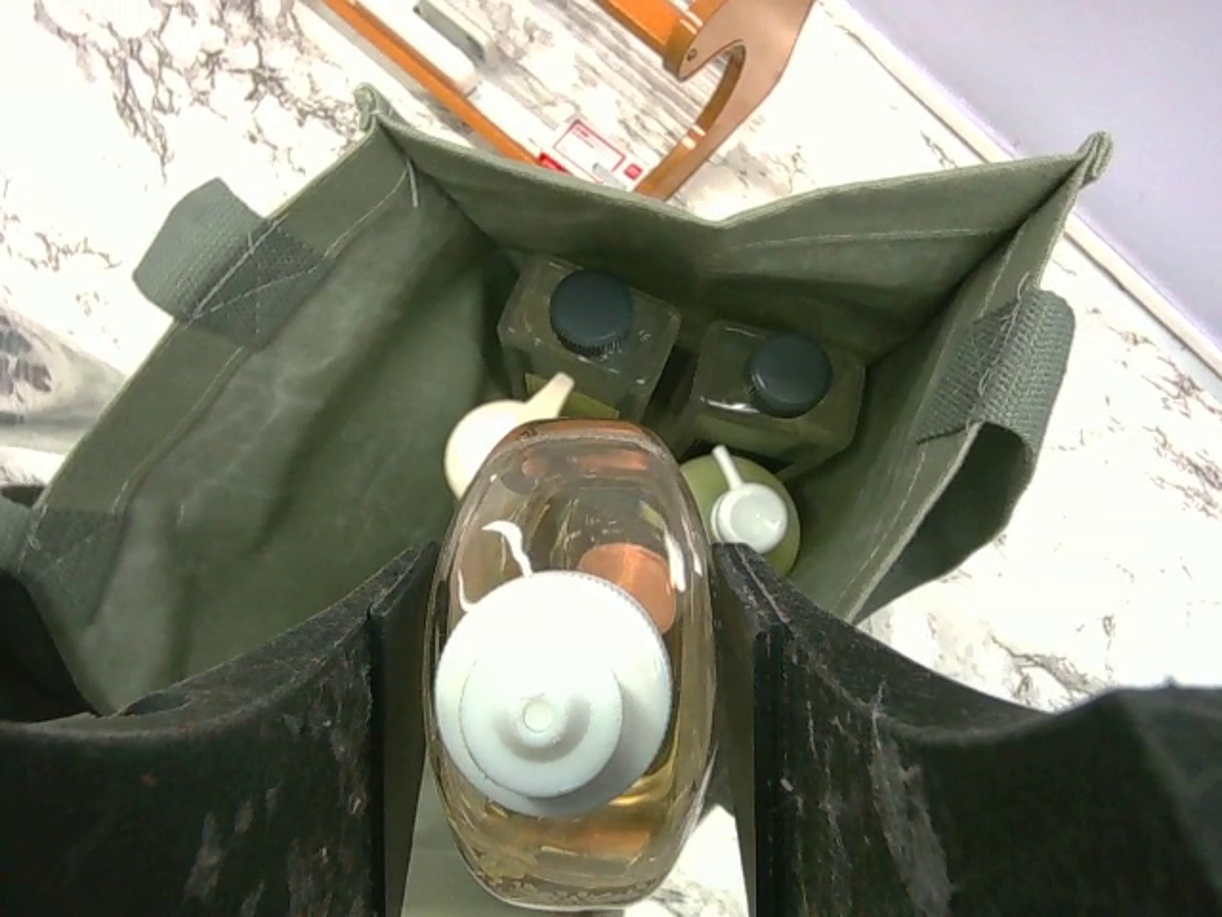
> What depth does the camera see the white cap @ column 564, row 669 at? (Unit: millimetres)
97mm.
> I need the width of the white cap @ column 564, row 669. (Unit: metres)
Probably around 0.032m.
